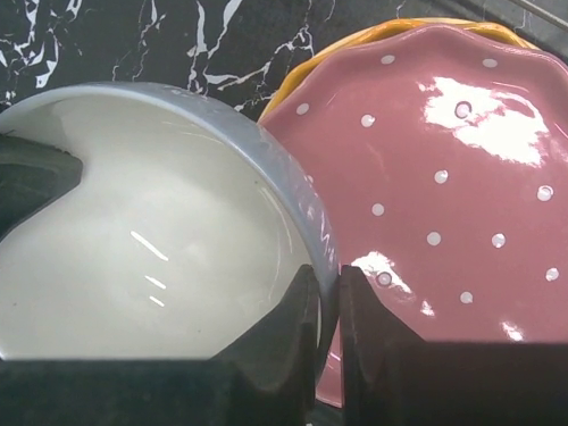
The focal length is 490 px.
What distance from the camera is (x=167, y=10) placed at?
0.306m

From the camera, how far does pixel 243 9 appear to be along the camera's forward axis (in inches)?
11.51

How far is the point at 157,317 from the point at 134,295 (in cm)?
1.1

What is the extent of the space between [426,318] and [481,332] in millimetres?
28

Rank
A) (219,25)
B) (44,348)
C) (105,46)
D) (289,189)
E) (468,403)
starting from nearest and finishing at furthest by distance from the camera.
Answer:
(468,403) < (289,189) < (44,348) < (219,25) < (105,46)

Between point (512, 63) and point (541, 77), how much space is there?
14mm

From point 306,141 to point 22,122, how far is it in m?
0.136

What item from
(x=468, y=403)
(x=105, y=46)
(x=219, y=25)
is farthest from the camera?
(x=105, y=46)

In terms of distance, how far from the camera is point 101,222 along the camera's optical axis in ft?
0.592

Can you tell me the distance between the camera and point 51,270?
17.4 centimetres

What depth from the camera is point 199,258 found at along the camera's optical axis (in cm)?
18.3

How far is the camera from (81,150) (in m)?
0.164

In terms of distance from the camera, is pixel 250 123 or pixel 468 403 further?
pixel 250 123

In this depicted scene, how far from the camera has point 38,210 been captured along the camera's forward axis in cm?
16.7

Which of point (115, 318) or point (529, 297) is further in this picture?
point (529, 297)

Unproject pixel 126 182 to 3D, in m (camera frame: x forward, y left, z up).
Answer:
(0.175, 0.053, 0.011)

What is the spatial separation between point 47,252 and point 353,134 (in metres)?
0.143

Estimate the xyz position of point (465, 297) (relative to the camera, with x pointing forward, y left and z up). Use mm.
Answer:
(239, -91, -42)

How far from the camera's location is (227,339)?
0.589 ft

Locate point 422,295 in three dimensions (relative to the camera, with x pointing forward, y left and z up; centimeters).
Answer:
(24.5, -7.1, -4.2)

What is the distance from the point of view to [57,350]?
174 mm

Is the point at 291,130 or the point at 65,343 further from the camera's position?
the point at 291,130
